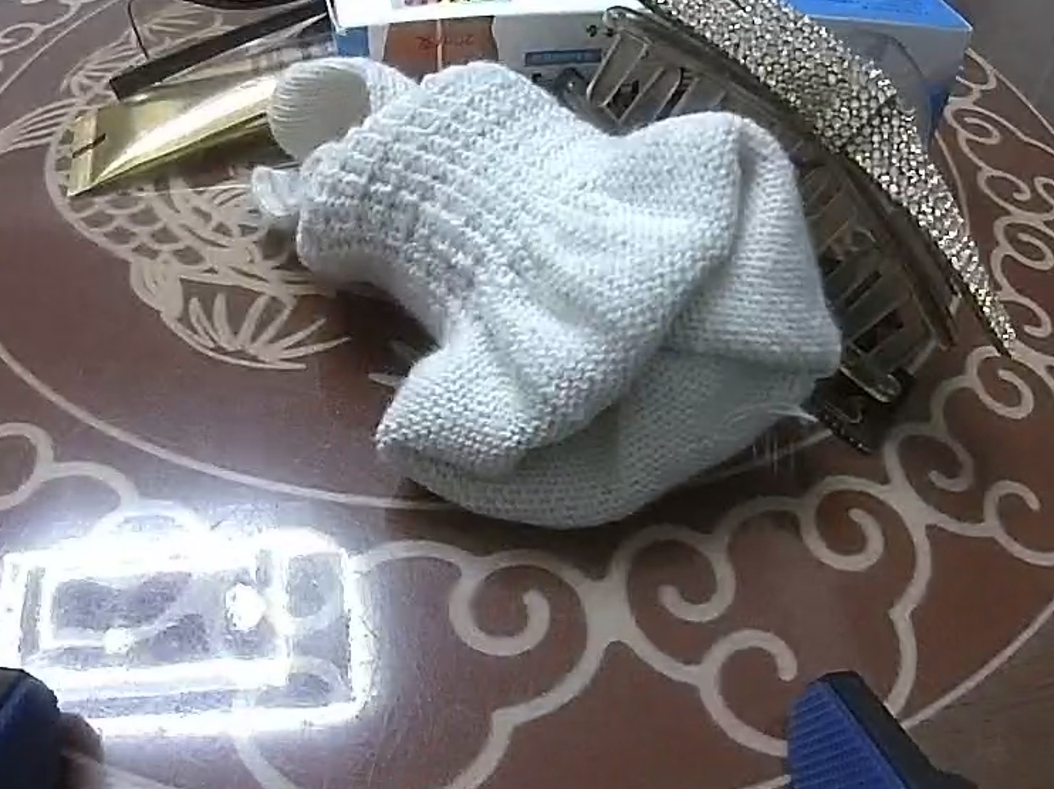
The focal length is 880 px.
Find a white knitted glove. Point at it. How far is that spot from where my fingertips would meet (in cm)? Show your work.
Where the fingertips would meet: at (414, 658), depth ≈ 13.1 cm
White knitted glove: at (568, 285), depth ≈ 10.9 cm
Ahead = object depth − fingertip depth = 10.9 − 13.1 = -2.2 cm
Right of the fingertips ≈ 2.0 cm
Down from the fingertips ≈ -5.3 cm
Distance = √(ahead² + right² + down²) = √((-2.2)² + 2.0² + (-5.3)²) = 6.1 cm
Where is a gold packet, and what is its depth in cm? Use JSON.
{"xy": [171, 129], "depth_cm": 18.5}
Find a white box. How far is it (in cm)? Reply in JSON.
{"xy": [451, 3], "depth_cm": 14.8}
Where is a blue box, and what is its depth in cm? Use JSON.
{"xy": [867, 16], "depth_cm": 15.2}
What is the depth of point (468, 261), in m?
0.12
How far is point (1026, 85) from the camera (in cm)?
22.3
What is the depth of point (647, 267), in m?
0.10
